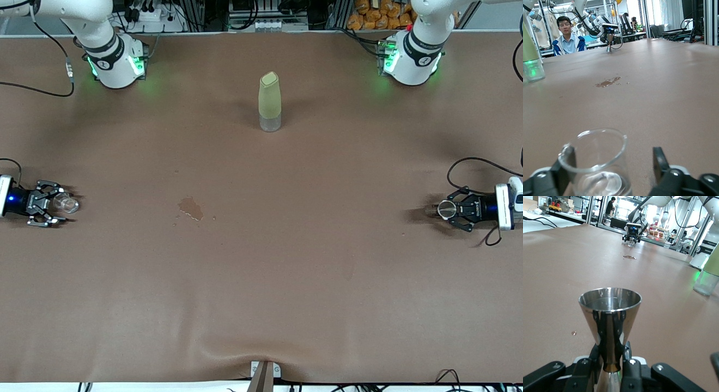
fingertip-to-cup at x=595, y=162 displacement (inches):
1 to the left, 1 down, 1 forward
